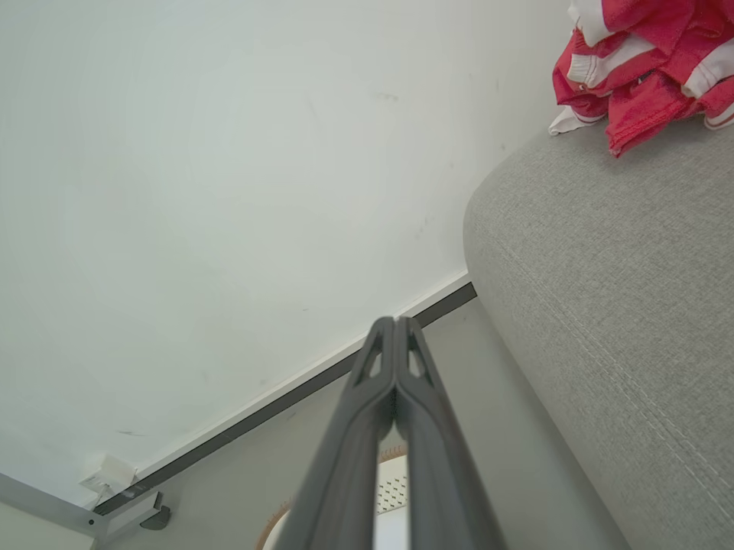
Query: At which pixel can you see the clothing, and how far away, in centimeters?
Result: (676, 61), 21 cm
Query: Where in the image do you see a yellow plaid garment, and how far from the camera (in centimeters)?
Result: can't see any yellow plaid garment
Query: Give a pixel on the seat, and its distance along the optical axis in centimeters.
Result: (676, 305), 18 cm
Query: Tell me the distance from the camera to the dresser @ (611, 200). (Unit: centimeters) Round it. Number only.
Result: dresser not found
